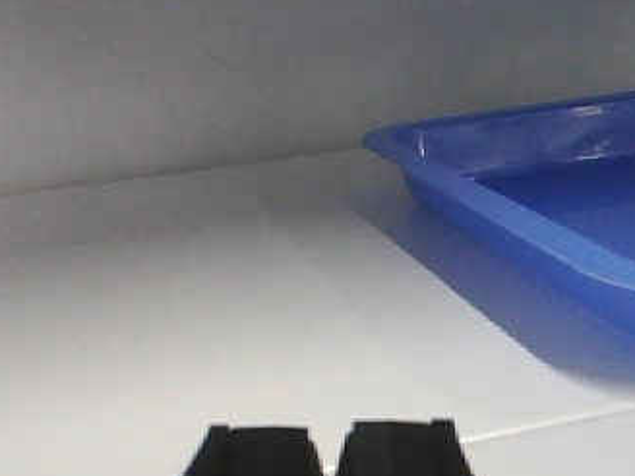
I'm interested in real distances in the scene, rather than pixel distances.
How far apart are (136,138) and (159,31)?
0.203 feet

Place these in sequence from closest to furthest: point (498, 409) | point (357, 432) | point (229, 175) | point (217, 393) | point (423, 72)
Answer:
point (357, 432)
point (498, 409)
point (217, 393)
point (229, 175)
point (423, 72)

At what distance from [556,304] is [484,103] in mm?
313

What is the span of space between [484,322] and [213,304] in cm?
9.8

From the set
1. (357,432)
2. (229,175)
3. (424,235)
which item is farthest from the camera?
(229,175)

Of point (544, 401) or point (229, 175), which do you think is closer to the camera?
point (544, 401)

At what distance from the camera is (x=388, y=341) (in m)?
0.293

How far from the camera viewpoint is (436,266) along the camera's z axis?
35.3cm

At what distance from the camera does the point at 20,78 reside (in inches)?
20.73

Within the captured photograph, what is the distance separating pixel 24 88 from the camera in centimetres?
52.8

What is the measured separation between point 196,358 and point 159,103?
283 millimetres

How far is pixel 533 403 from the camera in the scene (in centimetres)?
24.7

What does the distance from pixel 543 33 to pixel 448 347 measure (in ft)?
1.196

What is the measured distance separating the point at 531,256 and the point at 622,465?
103 millimetres

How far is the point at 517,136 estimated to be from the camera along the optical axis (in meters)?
0.473

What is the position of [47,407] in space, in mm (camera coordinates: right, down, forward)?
(-77, 48, 274)

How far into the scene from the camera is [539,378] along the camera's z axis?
25.9cm

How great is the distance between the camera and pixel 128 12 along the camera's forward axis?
0.531m

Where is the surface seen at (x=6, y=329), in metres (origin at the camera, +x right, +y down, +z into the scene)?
(-0.109, 0.032, 0.336)

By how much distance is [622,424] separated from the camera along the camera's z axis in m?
0.234

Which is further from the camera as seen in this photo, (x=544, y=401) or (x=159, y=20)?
(x=159, y=20)

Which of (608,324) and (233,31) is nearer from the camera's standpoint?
(608,324)

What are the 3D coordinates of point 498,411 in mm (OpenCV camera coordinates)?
(47, 45, 245)
